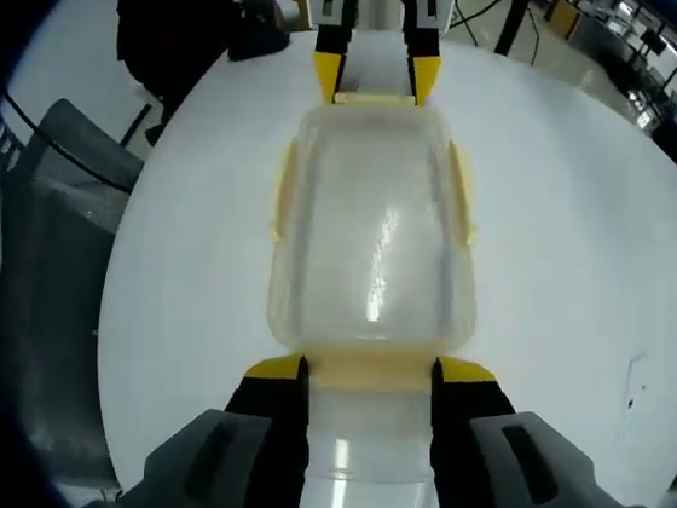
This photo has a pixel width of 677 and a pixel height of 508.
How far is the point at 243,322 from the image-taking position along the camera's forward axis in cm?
16.8

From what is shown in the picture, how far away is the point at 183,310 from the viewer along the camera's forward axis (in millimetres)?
175

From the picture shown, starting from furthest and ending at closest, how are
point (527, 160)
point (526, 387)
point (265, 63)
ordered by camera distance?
point (265, 63), point (527, 160), point (526, 387)

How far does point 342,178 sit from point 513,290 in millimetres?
151

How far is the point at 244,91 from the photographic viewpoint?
0.247 m

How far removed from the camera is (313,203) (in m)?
0.172

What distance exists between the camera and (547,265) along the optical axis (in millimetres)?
156

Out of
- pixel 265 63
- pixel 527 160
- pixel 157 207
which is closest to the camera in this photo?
pixel 527 160

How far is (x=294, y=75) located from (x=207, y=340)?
0.287 meters

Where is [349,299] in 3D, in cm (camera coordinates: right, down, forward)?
(0.6, 2.6, 14.5)

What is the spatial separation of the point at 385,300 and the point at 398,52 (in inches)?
12.25

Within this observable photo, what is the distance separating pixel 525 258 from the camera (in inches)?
6.32

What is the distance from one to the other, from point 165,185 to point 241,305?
6.26 inches

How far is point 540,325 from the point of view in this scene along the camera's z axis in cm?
14.4

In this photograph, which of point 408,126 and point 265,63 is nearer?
point 408,126

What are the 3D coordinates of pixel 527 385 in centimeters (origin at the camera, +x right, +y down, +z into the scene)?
(13.5, 10.0, 13.2)

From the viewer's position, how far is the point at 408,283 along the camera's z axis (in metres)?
0.144

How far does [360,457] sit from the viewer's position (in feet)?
0.436

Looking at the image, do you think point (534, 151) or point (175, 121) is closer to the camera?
point (534, 151)

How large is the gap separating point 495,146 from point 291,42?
31.8 cm

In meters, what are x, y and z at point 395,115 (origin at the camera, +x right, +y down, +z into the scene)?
(0.042, -0.105, 0.171)
